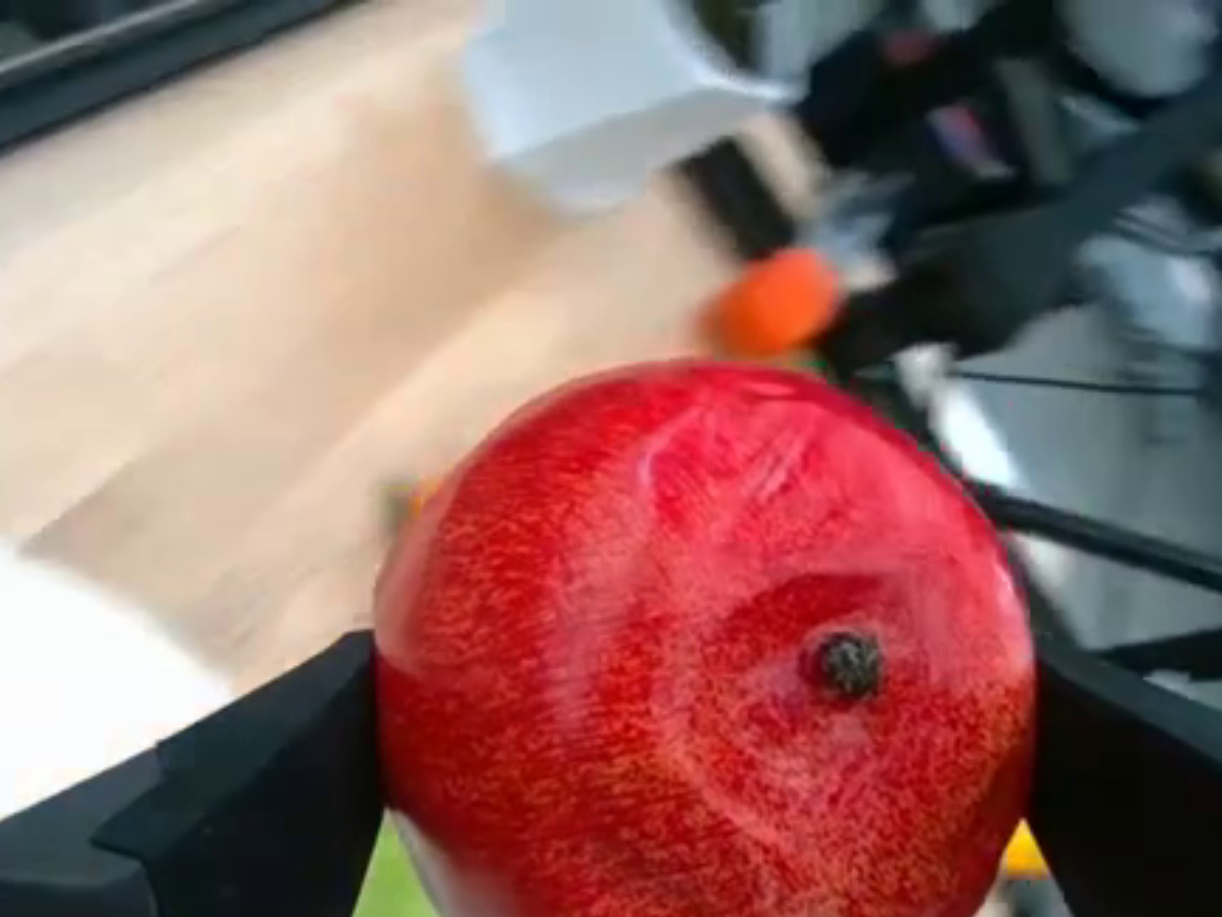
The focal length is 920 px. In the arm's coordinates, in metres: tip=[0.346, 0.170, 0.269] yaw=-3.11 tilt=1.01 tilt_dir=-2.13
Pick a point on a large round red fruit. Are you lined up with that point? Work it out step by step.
Large round red fruit: pixel (704, 667)
Where the gripper would land if lowered straight down: (692, 675)
Gap right in the image ≈ -0.022 m
Gap up in the image ≈ -0.008 m
Image right, in the arm's axes = (cos(yaw), sin(yaw)) = (cos(-3.11), sin(-3.11)) = (-1.000, -0.032)
Image up, in the arm's axes = (-sin(yaw), cos(yaw)) = (0.032, -1.000)
Move = gap right * image right + gap up * image up = -0.022 * (-1.000, -0.032) + (-0.008) * (0.032, -1.000) = (0.022, 0.009) m
Target = tip + move = (0.346, 0.170) + (0.022, 0.009) = (0.368, 0.179) m
Length of the move = sqrt(0.022^2 + 0.009^2) = 0.024 m
Lined up (within 0.02 m)? 0.024 >= 0.02, so no
